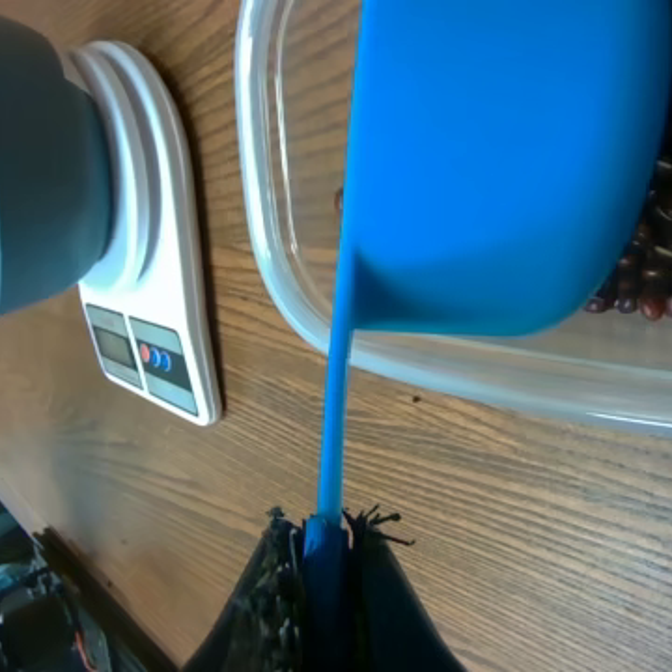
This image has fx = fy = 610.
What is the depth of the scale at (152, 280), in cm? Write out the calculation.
True size ≈ 21.8 cm
Edge pixels: (112, 41), (157, 404)
Size in the image = √((157 - 112)² + (404 - 41)²) = 366 px
Distance = focal length · true size / size in the image = 610 · 21.8 / 366 = 36.3 cm
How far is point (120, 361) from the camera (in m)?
0.430
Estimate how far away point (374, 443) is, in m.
0.274
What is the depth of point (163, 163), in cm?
31.6
